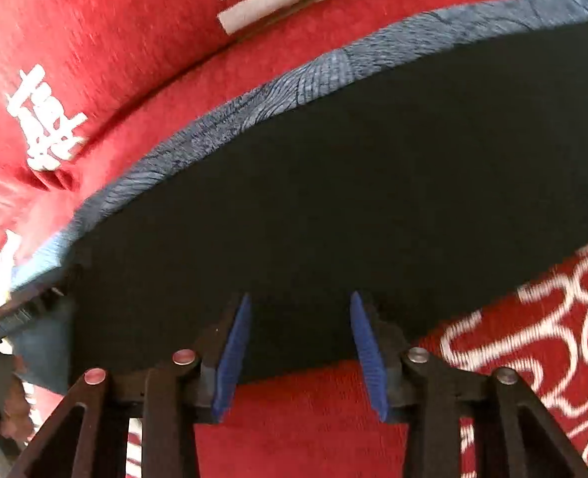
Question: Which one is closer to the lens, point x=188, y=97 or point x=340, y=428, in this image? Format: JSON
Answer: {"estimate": "point x=340, y=428"}

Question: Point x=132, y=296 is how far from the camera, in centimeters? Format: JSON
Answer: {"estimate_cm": 19.8}

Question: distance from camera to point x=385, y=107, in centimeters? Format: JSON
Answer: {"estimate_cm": 14.1}

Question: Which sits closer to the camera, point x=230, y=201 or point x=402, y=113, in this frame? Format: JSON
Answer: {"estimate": "point x=402, y=113"}

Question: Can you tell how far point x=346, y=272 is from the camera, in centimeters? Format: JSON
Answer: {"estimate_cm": 13.8}

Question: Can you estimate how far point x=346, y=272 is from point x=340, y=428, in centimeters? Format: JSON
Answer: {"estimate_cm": 8.4}

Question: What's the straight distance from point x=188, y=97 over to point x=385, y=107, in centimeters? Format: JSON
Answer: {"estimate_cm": 19.2}

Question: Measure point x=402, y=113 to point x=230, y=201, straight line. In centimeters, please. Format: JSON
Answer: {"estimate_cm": 10.8}

